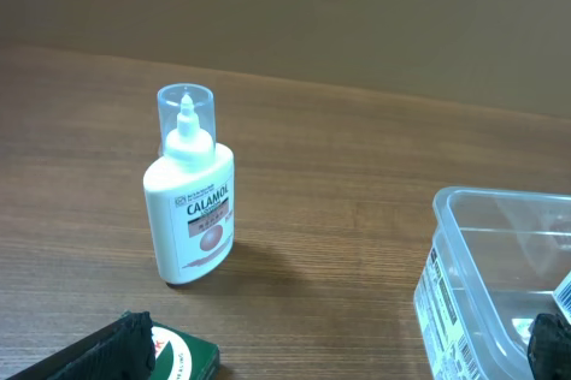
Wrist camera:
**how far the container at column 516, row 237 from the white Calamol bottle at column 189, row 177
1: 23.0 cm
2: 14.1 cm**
1: 23.0 cm

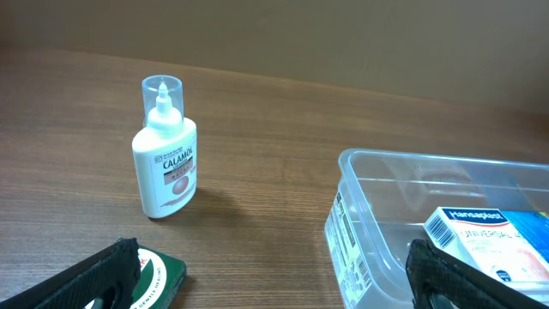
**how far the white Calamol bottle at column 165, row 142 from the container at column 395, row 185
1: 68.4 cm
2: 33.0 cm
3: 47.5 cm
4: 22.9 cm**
4: 22.9 cm

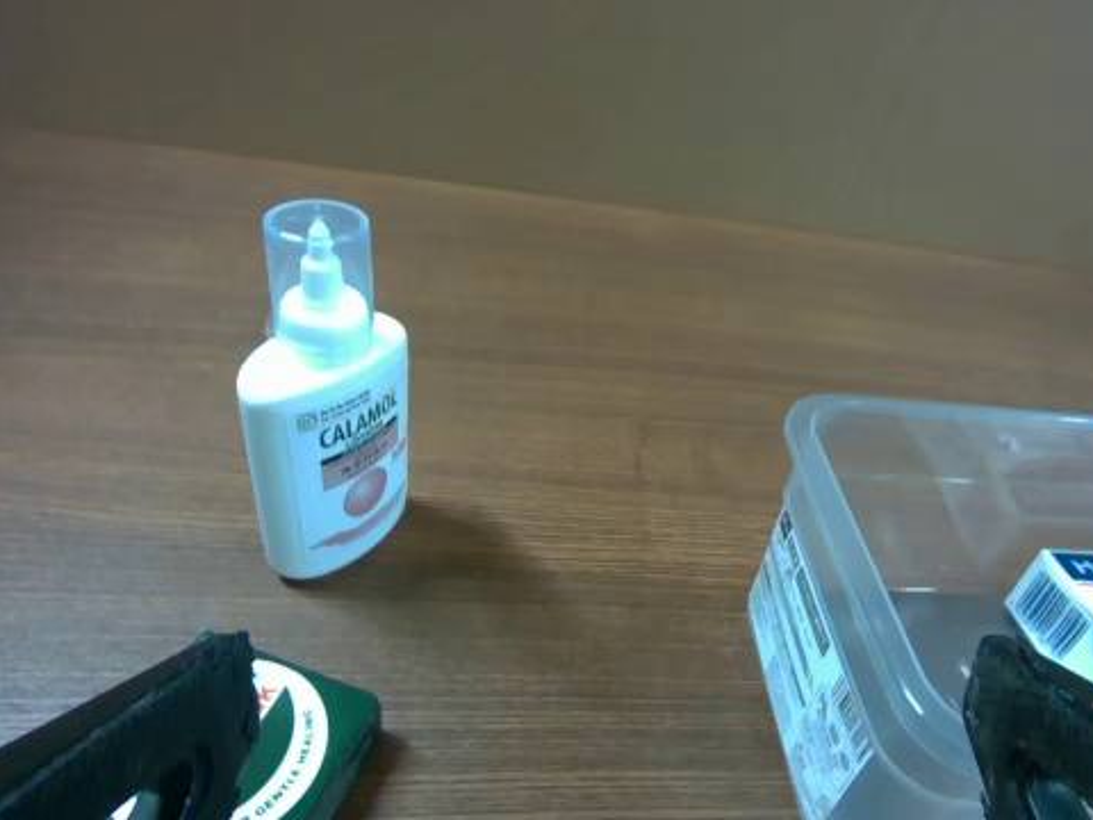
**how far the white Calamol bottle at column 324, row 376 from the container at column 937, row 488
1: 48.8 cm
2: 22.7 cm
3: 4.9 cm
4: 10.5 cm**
2: 22.7 cm

